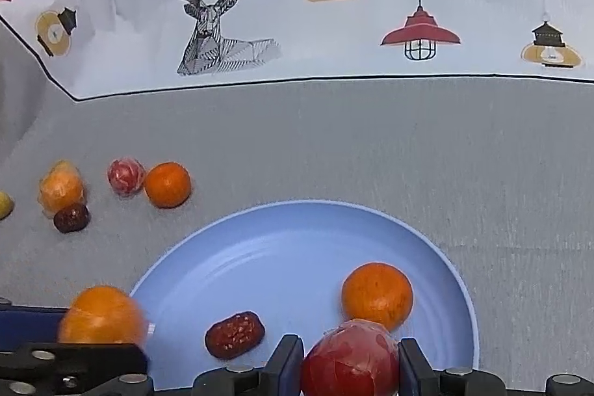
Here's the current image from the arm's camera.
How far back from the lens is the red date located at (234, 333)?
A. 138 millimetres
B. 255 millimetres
B
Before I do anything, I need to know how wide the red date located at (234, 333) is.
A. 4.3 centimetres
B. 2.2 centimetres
B
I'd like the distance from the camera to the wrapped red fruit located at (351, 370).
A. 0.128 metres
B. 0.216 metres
A
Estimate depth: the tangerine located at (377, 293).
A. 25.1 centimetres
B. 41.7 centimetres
A
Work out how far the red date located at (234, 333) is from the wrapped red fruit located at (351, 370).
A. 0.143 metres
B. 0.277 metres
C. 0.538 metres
A
